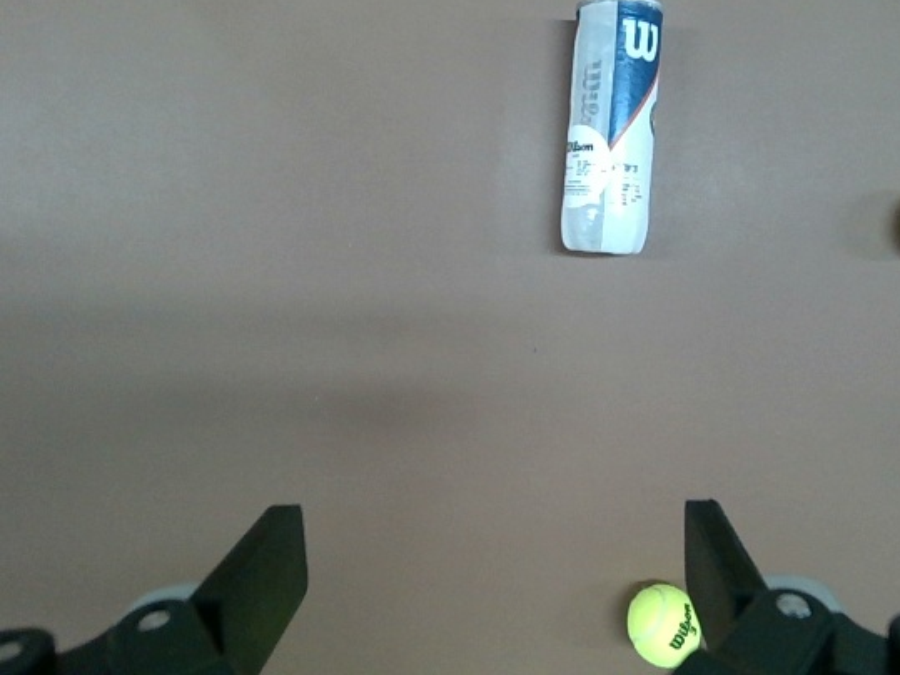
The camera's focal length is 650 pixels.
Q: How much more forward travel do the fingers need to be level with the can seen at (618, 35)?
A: 0.386 metres.
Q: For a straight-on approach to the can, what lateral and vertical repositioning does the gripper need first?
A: Right: 0.080 metres, up: 0.212 metres.
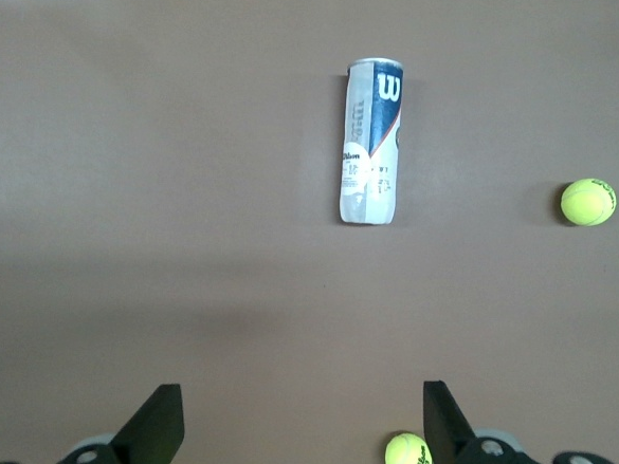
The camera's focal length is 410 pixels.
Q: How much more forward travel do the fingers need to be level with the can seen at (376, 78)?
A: 0.382 metres.
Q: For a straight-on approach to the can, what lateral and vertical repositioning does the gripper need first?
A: Right: 0.072 metres, up: 0.221 metres.
